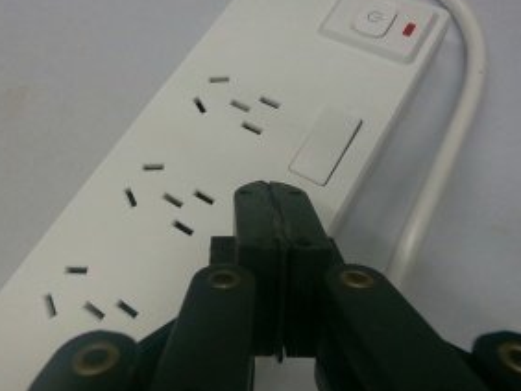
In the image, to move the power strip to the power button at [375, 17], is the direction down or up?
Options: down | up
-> up
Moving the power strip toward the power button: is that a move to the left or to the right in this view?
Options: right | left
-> right
